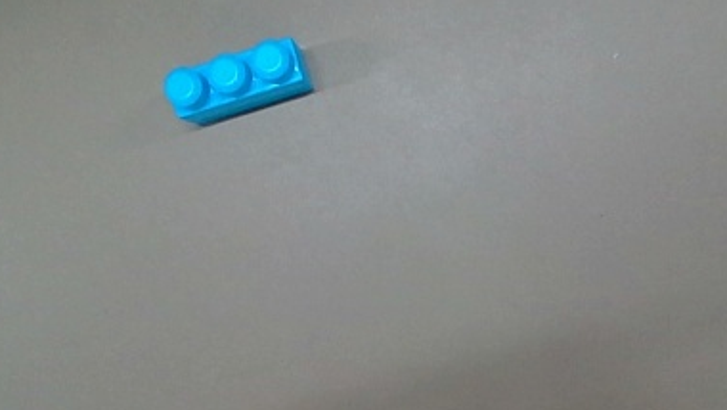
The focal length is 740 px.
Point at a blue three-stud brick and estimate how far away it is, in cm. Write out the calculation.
Pixel: (264, 75)
Opposite edges: (172, 103), (303, 61)
Size in the image = sqrt((303 - 172)^2 + (103 - 61)^2) = 138 px
Actual size ≈ 9.6 cm
Depth = focal length * actual size / size in the image = 740 * 9.6 / 138 = 51.5 cm
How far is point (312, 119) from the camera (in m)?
0.56
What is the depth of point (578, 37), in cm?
55.0
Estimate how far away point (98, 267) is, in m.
0.57
